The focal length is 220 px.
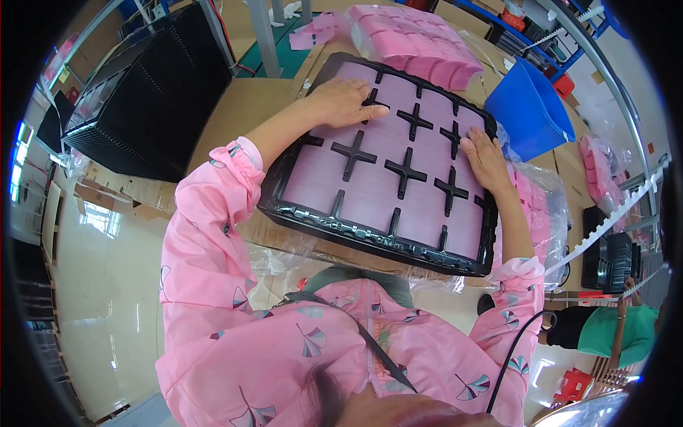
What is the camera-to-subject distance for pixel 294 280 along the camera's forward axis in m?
1.082

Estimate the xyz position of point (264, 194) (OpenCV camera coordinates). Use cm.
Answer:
(-10.6, -2.7, 27.4)

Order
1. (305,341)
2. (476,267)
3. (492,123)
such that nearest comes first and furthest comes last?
(305,341)
(476,267)
(492,123)

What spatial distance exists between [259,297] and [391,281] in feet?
2.579

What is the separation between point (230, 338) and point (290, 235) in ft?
0.862

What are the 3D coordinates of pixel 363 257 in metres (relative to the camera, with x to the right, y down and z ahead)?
(0.036, 0.079, 0.401)

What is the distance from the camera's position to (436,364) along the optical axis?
20.9cm

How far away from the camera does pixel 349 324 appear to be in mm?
270

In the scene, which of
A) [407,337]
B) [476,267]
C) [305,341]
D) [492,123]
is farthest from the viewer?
[492,123]

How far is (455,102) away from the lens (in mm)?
354

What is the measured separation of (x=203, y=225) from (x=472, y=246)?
36.6cm

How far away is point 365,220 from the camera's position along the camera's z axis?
291 mm

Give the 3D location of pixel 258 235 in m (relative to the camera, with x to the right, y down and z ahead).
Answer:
(-0.165, 0.038, 0.394)

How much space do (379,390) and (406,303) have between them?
41.4cm

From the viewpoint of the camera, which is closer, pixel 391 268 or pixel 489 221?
pixel 489 221

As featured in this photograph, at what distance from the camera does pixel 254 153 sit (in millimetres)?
220

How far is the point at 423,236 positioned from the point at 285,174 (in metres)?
0.211

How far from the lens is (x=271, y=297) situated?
1.058 meters

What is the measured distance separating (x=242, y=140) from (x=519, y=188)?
64.9 cm

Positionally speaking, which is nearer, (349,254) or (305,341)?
(305,341)

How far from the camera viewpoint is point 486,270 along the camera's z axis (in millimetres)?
287

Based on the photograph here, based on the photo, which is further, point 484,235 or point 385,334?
point 484,235

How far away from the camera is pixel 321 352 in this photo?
217 mm
